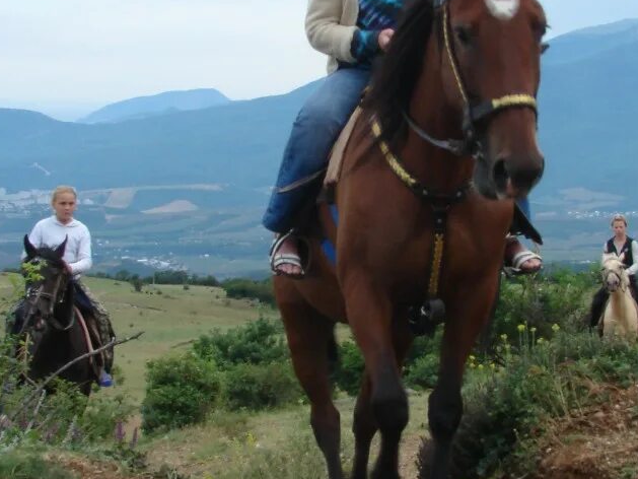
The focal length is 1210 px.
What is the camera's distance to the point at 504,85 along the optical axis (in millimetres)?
5362

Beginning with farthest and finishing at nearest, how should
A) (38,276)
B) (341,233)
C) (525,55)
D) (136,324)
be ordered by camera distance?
(136,324) > (38,276) > (341,233) > (525,55)

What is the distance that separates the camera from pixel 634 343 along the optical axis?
26.7ft

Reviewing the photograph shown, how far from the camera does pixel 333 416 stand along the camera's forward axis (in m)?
8.04

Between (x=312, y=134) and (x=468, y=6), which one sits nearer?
(x=468, y=6)

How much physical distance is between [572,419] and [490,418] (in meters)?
0.58

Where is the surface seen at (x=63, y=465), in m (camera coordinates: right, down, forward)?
(-1.51, 1.33, 7.36)

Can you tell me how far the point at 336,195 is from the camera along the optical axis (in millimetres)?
6824

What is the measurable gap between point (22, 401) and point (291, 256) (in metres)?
2.98

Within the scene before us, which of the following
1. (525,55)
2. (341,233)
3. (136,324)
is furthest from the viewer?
(136,324)

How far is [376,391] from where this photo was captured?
6.41 metres

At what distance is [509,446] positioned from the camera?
748cm

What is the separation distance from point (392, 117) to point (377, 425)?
179 cm

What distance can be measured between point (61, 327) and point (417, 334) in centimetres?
605

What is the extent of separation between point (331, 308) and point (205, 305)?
118 ft

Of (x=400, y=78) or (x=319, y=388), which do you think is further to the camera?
(x=319, y=388)

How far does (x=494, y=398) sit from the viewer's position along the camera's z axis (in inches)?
304

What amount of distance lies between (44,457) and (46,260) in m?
4.97

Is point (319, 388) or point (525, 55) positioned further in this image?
point (319, 388)

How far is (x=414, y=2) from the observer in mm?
6156

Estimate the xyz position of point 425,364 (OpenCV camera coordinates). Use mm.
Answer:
(1594, 1871, 18172)

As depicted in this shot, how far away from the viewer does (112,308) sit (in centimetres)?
3984

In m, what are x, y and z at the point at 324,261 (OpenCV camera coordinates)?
(0.03, 0.13, 7.19)
